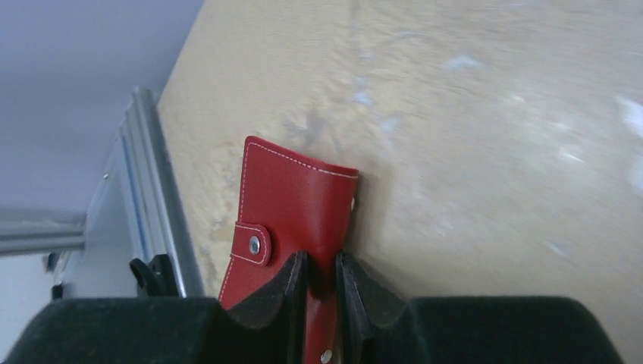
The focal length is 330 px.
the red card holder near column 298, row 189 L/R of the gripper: Left
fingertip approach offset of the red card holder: 0.019m
